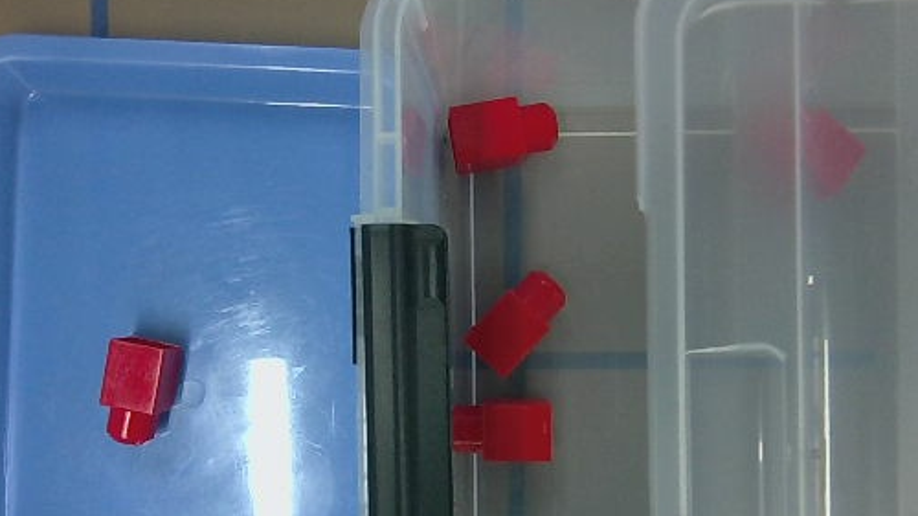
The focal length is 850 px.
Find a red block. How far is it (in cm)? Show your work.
Pixel: (144, 370)
Edge pixels: (130, 442), (148, 341)
Size in pixels = sqrt((148 - 130)^2 + (442 - 341)^2) = 103 px
Actual size ≈ 5.7 cm
Distance = focal length * actual size / size in pixels = 850 * 5.7 / 103 = 47.0 cm
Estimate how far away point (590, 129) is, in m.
0.48
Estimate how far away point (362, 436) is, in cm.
32.0
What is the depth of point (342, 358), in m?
0.49
